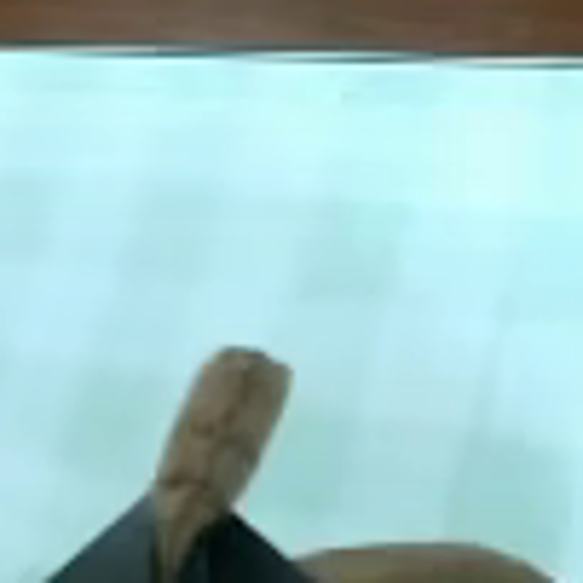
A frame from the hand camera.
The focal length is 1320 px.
* **estimated depth of point (424, 389):** 45.8 cm
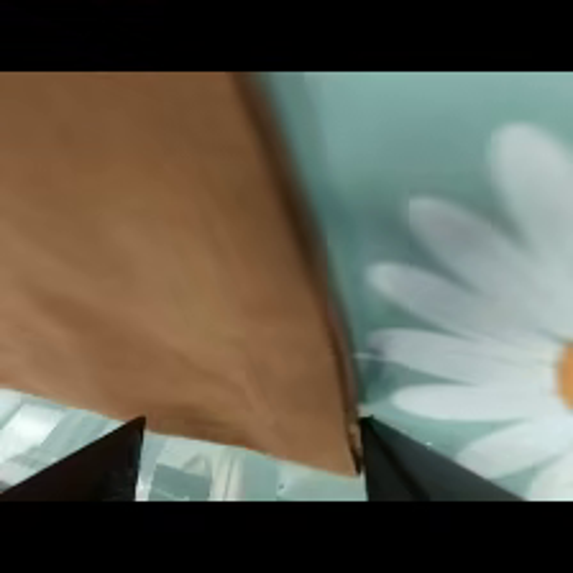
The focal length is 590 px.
* **estimated depth of point (136, 147):** 14.5 cm
